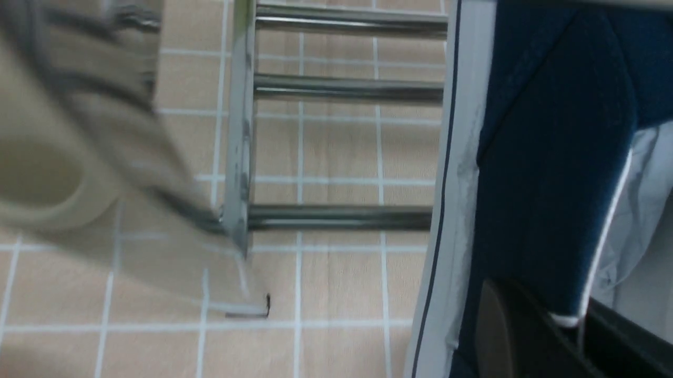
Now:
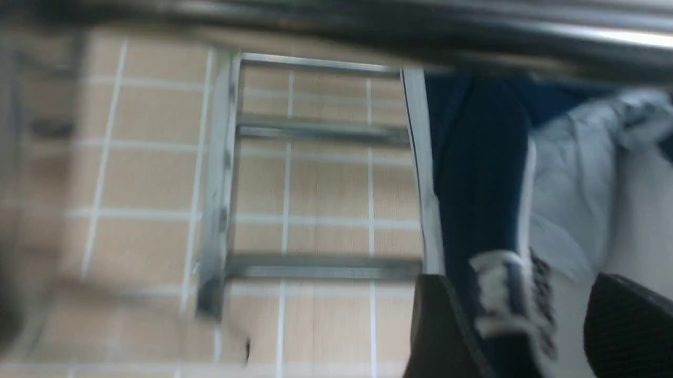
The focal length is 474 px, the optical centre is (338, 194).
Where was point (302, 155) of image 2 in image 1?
[315, 119]
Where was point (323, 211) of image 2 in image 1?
[335, 172]
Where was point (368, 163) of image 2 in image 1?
[378, 125]
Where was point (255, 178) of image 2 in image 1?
[270, 141]
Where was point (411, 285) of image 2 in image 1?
[419, 240]
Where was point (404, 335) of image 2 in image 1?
[413, 286]
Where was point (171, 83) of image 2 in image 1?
[187, 51]
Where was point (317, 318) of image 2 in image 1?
[332, 271]
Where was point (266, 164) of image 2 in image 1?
[280, 128]
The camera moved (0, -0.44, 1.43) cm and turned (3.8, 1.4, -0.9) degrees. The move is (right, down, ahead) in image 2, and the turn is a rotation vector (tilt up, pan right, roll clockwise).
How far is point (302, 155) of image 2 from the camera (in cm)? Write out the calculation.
In image 1: (315, 119)
Lens distortion: small
Corrected for the turn = (315, 119) rotated by (-3.8, -1.4, 0.9) degrees = (305, 150)
Shift in y = 150 − 155 = -5 px, too small to triangulate
Estimated depth ≈ 27.6 cm
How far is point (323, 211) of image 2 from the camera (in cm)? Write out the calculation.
In image 1: (335, 172)
Lens distortion: small
Corrected for the turn = (335, 172) rotated by (-3.8, -1.4, 0.9) degrees = (324, 203)
Shift in y = 203 − 211 = -8 px, too small to triangulate
Estimated depth ≈ 26.6 cm
